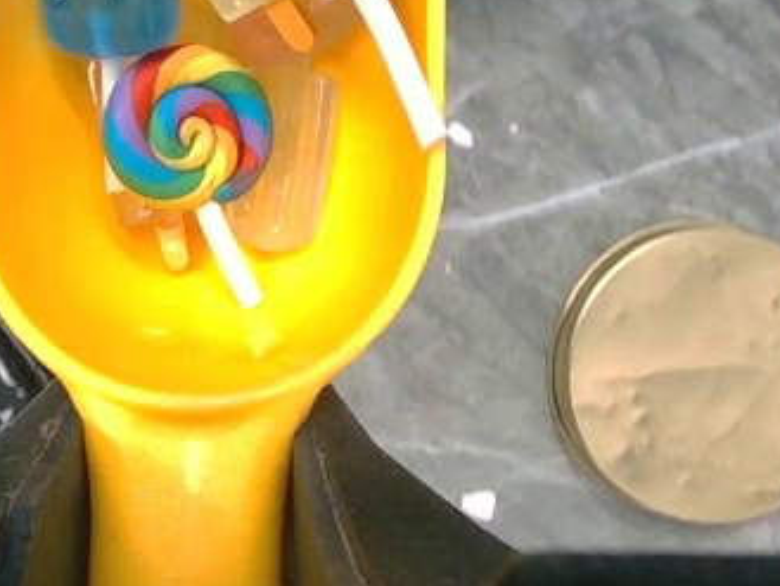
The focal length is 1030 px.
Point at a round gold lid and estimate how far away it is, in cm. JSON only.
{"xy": [705, 371], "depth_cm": 28.6}
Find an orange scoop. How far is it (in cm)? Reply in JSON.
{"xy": [162, 300], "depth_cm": 13.5}
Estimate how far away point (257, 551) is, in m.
0.114
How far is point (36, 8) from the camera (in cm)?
13.6
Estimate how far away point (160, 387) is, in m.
0.113
